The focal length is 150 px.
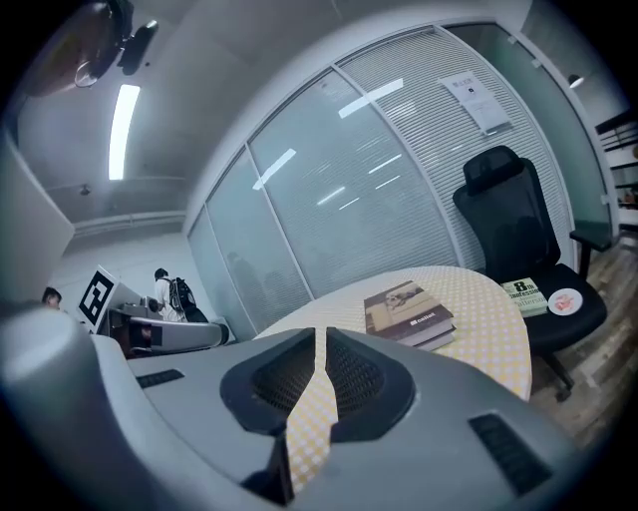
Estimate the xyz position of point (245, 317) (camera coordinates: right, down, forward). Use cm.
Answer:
(-98.6, 82.6, 179.5)

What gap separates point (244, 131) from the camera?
4.047ft

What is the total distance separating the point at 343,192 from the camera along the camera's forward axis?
0.971 metres

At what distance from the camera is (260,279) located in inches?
58.95

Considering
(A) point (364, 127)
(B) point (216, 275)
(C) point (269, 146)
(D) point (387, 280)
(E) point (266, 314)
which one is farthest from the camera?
(B) point (216, 275)

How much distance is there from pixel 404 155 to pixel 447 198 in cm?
36.3

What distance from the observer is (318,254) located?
114.3cm

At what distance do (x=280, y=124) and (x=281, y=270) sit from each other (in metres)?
1.329

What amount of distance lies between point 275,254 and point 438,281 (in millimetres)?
1212

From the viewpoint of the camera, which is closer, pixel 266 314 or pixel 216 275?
pixel 266 314

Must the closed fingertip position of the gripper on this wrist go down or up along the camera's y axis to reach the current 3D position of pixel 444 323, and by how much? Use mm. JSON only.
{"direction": "down", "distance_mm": 62}

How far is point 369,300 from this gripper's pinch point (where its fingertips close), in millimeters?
372

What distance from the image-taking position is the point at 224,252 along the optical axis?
5.624ft

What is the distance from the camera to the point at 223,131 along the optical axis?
4.487ft

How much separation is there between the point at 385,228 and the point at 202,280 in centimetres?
286.4

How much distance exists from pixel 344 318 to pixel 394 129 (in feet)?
3.631

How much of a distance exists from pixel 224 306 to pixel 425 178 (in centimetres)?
273.4

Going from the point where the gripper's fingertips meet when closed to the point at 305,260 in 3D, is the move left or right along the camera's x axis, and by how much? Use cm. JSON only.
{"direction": "left", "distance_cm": 11.2}

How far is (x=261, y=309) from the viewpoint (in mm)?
1595

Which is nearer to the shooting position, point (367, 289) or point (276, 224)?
point (367, 289)

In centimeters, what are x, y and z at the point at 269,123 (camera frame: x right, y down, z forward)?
(-47.4, -123.6, 110.6)

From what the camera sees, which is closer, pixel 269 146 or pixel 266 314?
pixel 269 146

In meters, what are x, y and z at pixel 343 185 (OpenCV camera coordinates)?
(0.156, -0.475, 0.960)

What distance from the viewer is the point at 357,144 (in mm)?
858

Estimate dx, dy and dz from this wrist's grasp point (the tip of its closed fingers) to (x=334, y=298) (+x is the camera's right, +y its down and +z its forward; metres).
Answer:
(0.085, 0.189, 0.712)

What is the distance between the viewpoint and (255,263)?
148.3 cm

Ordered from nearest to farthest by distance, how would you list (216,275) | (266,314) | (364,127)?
(364,127)
(266,314)
(216,275)
